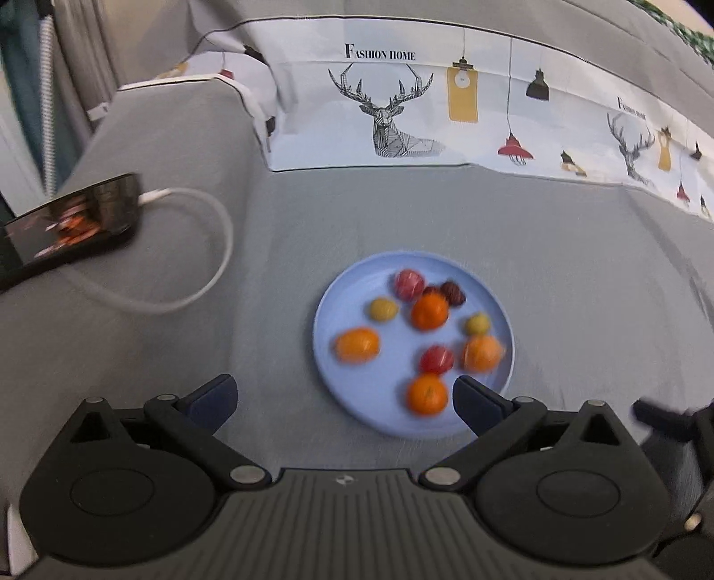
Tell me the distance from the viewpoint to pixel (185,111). Approx. 29.3 cm
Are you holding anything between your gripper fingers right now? No, the gripper's fingers are open and empty.
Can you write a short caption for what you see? A robot gripper faces a round plate of small colourful fruits on a grey cloth surface.
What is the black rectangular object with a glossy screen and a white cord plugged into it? A phone
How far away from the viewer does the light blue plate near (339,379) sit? Approx. 29.6 cm
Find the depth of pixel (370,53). Approx. 47.1 cm
